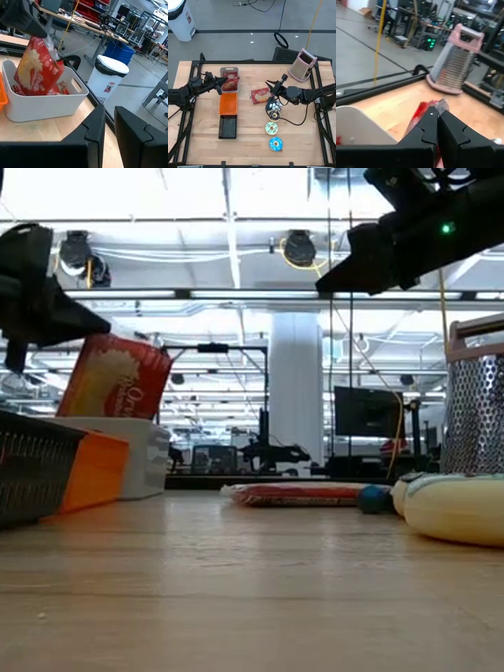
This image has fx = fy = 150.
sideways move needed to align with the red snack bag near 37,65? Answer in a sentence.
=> Centering the tool tip on the red snack bag near 37,65 calls for a sideways translation of 0.128 metres left.
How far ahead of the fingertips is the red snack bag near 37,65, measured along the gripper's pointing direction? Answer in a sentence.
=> Looking down the gripper's axis, the fingertips are behind the red snack bag near 37,65 by 0.208 metres.
